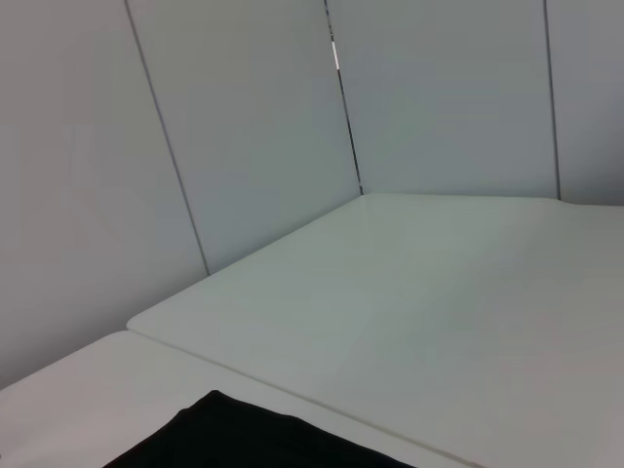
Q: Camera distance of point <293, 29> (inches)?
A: 41.4in or so.
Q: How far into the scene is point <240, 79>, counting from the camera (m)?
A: Point <240, 79> sits about 0.992m away.
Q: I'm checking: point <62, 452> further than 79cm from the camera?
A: No.
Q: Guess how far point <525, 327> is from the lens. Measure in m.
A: It's 0.621m away.
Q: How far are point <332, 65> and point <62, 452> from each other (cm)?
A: I get 80.9cm.
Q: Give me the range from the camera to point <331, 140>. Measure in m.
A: Depth: 1.151m.
